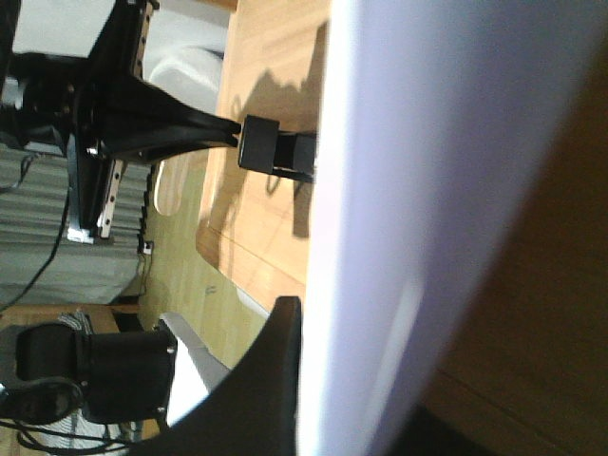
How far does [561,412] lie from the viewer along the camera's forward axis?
176mm

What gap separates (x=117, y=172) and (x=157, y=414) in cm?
34.1

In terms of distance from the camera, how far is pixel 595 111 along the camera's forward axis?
174mm

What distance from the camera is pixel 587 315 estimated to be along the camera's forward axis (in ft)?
0.559

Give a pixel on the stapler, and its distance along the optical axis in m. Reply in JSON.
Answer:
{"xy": [271, 147], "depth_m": 0.273}

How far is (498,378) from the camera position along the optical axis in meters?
0.200

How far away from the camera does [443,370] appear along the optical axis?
0.220 m

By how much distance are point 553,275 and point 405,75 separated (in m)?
0.151

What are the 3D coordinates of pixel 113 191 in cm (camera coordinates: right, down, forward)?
(-12.0, -1.4, 29.5)

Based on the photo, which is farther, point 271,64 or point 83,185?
point 271,64

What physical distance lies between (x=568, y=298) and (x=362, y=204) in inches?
5.47

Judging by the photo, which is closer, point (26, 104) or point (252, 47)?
point (26, 104)

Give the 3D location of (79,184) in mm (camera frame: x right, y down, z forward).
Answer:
(-134, -17, 281)

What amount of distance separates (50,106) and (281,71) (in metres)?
0.224

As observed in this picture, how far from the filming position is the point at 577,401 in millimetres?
171

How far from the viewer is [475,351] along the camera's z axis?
21.1 centimetres

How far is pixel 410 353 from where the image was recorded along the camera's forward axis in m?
0.156

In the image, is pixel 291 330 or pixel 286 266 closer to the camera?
pixel 291 330

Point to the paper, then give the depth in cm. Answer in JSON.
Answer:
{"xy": [418, 190], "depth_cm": 7.0}
